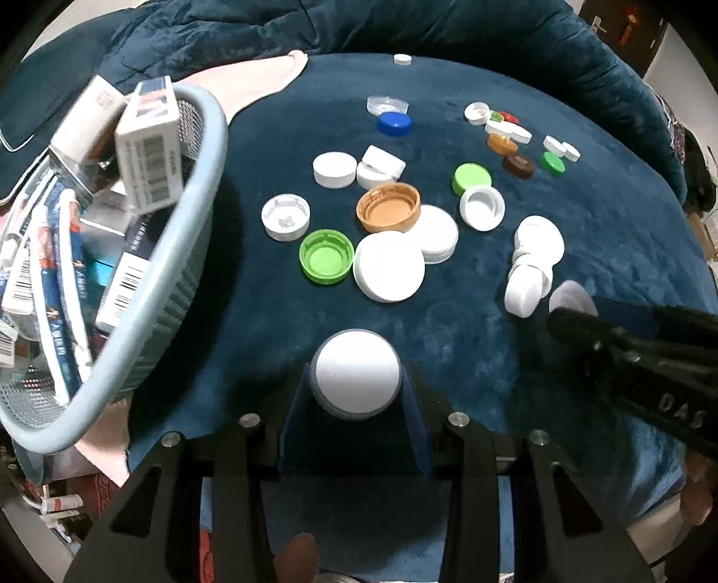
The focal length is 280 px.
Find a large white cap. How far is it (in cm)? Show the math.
Pixel: (355, 367)
Endpoints: (310, 374), (400, 374)
Span in pixels = 400 - 310 = 90 px
Physical span: about 3.6 cm
Depth = focal length * physical span / span in pixels = 280 * 3.6 / 90 = 11.2 cm
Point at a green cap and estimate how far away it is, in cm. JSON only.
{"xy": [325, 251], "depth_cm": 15.2}
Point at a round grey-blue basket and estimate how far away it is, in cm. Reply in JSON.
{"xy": [160, 304], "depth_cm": 7.2}
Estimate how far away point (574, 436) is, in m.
0.120
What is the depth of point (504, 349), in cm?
14.1
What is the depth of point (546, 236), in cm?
16.2
